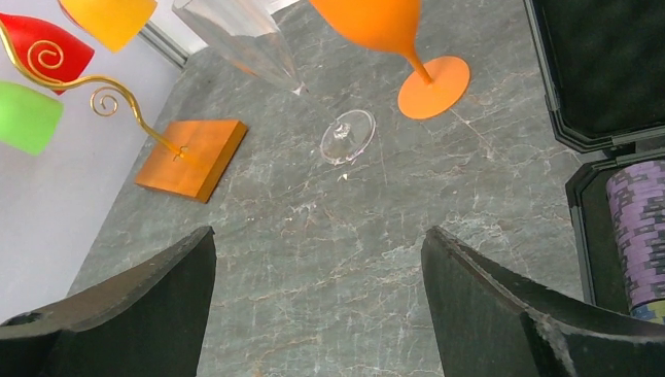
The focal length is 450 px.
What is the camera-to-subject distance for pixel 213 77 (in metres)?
0.78

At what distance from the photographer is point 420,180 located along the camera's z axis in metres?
0.38

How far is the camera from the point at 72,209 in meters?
0.78

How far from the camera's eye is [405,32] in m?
0.36

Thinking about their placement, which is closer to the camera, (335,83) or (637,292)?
(637,292)

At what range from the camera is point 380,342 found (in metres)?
0.33

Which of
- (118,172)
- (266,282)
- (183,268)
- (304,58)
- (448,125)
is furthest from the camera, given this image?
(118,172)

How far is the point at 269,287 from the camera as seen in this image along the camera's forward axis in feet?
1.40

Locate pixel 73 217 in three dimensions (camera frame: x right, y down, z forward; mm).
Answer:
(-463, 52, 783)

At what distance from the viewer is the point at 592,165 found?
0.25 m

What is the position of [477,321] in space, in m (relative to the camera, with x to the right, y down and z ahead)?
(0.031, 0.029, 0.097)

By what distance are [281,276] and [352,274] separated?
3.24 inches

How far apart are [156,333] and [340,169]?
364 millimetres

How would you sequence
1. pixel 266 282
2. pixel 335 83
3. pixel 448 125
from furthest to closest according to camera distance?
pixel 335 83
pixel 266 282
pixel 448 125

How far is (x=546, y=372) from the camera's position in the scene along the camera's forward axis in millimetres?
68

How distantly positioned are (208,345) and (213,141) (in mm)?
282

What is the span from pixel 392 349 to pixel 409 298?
1.52 inches

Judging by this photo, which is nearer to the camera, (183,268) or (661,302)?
(183,268)

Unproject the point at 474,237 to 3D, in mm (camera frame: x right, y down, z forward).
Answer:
(103, 35, 326)

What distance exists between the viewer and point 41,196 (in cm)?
74.8

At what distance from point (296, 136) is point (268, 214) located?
10.4cm

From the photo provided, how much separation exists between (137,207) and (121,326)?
679mm

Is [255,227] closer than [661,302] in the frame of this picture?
No
